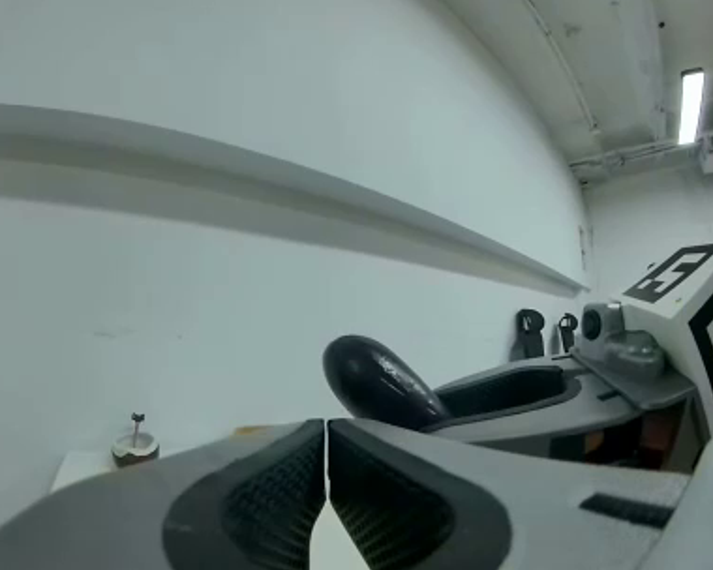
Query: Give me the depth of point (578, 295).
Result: 130.6 inches
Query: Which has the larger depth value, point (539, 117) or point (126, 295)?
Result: point (539, 117)
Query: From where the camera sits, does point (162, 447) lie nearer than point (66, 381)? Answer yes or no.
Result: no
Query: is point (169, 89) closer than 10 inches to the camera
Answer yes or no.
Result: no
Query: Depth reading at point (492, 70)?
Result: 70.8 inches
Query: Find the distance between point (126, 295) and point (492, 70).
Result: 104.3 inches
